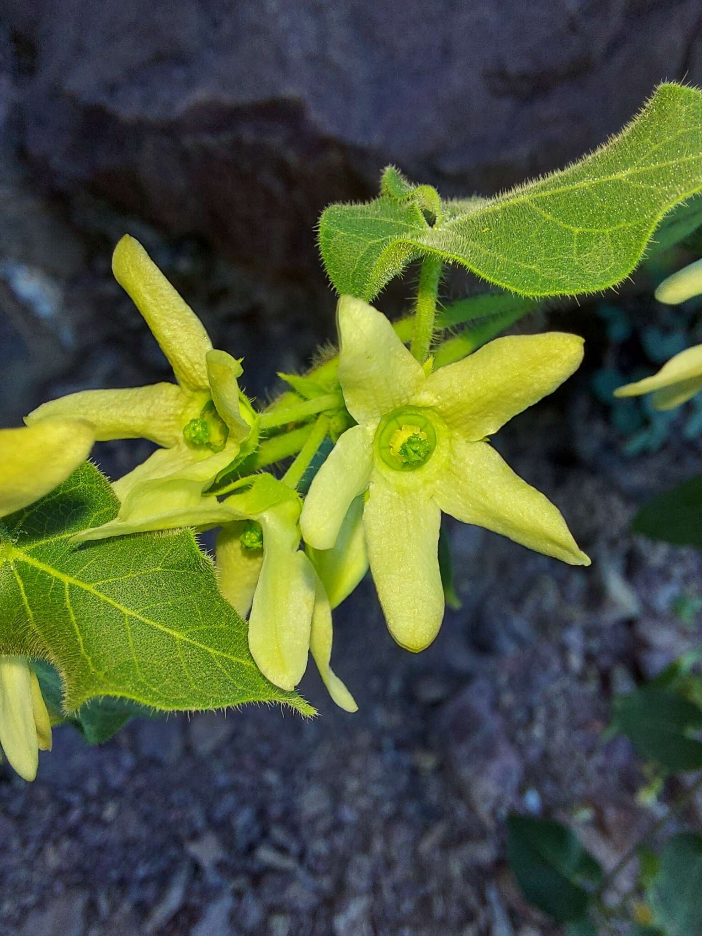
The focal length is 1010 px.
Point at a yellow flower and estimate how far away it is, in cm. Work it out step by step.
Position in the image: (433, 459)
Opposite edges: (393, 635), (489, 343)
Apparent span = sqrt((489 - 393)**2 + (635 - 343)**2) = 307 px
Physical span ~ 2.7 cm
Depth = focal length * physical span / apparent span = 1010 * 2.7 / 307 = 8.9 cm
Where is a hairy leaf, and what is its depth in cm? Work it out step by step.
Position in the image: (550, 866)
Opposite edges: (516, 815), (584, 915)
Apparent span = sqrt((584 - 516)**2 + (915 - 815)**2) = 121 px
Physical span ~ 1.9 cm
Depth = focal length * physical span / apparent span = 1010 * 1.9 / 121 = 15.9 cm
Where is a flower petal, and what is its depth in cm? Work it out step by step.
Position in the image: (283, 600)
Opposite edges: (281, 688), (283, 502)
Apparent span = sqrt((283 - 281)**2 + (688 - 502)**2) = 186 px
Physical span ~ 1.6 cm
Depth = focal length * physical span / apparent span = 1010 * 1.6 / 186 = 8.7 cm
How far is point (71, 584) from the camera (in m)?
0.09
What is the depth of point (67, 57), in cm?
16.5
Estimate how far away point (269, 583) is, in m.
0.09
